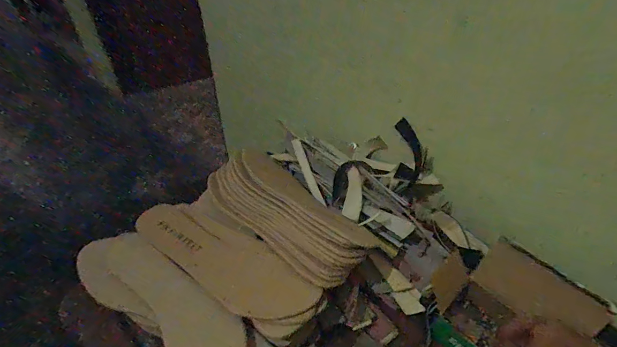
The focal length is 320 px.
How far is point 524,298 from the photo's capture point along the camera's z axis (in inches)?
14.57

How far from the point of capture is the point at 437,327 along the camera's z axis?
374mm

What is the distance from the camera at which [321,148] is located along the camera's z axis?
0.517m

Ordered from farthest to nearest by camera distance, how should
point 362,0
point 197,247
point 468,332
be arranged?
point 362,0 → point 468,332 → point 197,247

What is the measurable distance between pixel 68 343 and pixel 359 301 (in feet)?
0.923

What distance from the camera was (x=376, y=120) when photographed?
0.545m

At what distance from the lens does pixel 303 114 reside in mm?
502

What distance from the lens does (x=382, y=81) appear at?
0.535m

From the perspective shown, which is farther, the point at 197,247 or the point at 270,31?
the point at 270,31

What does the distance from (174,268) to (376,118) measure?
0.392m

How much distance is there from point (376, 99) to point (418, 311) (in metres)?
0.327

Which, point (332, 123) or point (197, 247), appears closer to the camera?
point (197, 247)

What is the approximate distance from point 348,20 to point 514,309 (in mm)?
442

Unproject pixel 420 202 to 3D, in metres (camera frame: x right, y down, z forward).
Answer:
(0.159, 0.041, 0.460)

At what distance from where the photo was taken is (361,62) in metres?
0.521

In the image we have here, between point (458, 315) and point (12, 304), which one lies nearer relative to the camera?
point (12, 304)

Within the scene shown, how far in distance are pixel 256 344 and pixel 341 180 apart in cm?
23.3

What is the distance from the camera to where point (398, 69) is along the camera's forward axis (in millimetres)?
531

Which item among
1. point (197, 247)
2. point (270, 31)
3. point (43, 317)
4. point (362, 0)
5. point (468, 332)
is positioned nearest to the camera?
point (43, 317)

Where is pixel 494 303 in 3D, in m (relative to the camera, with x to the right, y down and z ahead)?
(0.217, 0.152, 0.378)

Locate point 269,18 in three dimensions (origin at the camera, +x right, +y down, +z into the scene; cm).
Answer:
(-5.2, -20.3, 42.4)

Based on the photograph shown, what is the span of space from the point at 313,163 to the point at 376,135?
0.129 metres

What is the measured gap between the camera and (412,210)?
1.485 ft
